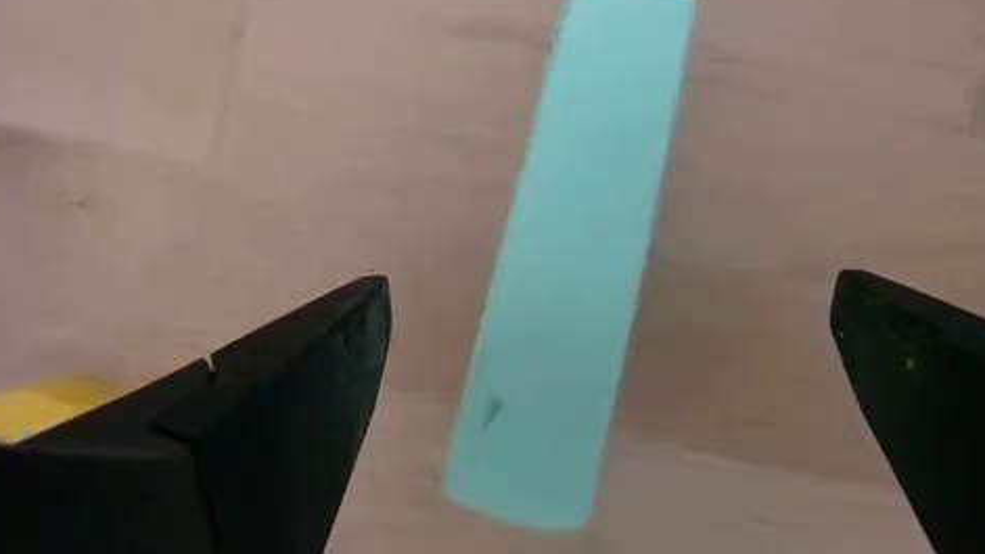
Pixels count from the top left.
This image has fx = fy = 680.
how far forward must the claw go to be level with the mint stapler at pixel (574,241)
About 20mm.
